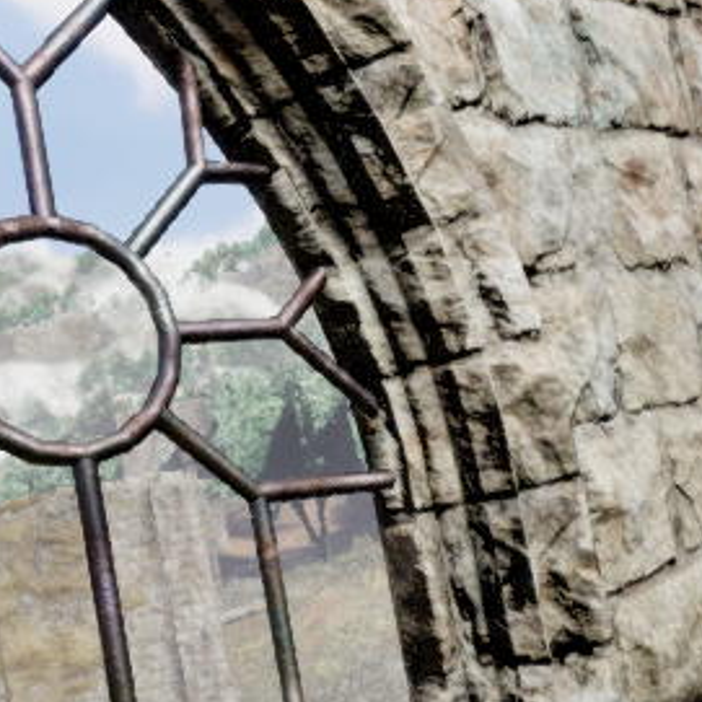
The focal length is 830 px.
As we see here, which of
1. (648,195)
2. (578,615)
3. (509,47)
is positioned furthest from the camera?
(648,195)

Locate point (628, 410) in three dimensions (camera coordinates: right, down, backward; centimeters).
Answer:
(74, 17, -224)

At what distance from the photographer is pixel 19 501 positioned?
23.5 metres

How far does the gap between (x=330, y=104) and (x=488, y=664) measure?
1306mm

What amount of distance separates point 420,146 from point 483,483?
77cm

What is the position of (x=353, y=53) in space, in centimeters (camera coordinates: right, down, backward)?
(1, -64, -185)

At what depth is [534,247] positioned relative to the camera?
214 centimetres

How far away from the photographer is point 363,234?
1.93 meters

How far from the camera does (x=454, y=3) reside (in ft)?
7.04

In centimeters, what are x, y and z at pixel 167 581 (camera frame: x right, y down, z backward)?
(-541, 686, -2379)

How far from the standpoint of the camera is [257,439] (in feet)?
139

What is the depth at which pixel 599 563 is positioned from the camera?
2.04 m

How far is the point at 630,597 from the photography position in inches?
82.1

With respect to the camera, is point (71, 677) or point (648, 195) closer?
point (648, 195)

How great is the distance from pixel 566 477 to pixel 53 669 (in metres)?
24.4

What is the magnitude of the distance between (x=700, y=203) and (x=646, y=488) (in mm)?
1019

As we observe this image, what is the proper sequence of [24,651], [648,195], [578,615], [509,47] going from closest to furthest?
[578,615]
[509,47]
[648,195]
[24,651]

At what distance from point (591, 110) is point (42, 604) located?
24244mm

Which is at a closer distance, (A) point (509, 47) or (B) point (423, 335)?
(B) point (423, 335)

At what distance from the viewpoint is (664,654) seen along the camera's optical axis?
6.96 feet

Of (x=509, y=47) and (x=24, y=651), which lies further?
(x=24, y=651)

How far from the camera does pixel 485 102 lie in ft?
7.02

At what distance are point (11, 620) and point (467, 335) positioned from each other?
24449 mm
